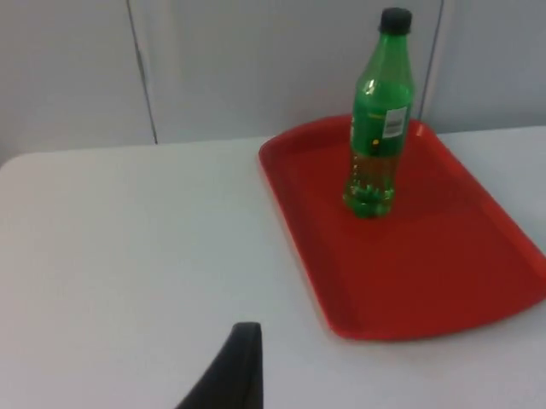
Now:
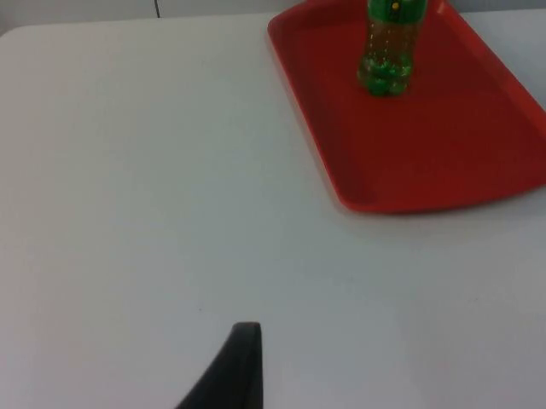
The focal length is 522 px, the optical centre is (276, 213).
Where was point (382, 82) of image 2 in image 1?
[367, 205]
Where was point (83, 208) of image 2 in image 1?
[75, 340]
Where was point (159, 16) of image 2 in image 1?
[156, 142]
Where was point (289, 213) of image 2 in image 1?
[280, 341]
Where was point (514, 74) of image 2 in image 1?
[493, 194]
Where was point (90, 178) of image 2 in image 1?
[84, 307]
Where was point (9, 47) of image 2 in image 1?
[12, 174]
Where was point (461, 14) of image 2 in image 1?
[439, 135]
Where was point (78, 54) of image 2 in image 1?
[79, 180]
